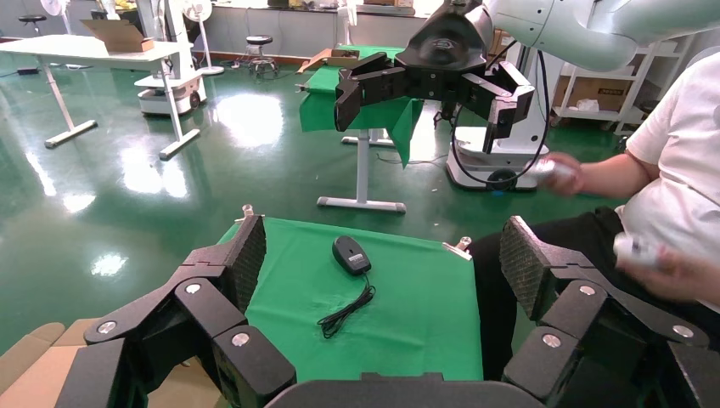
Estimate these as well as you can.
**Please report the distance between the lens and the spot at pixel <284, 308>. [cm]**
It's about 69.6 centimeters away.

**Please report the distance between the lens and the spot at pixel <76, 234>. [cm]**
It's about 198.5 centimeters away.

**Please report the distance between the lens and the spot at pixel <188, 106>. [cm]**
It's about 356.9 centimeters away.

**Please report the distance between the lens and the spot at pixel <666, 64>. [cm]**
It's about 322.7 centimeters away.

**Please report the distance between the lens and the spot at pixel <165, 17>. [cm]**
It's about 352.2 centimeters away.

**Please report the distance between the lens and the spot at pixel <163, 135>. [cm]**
It's about 308.9 centimeters away.

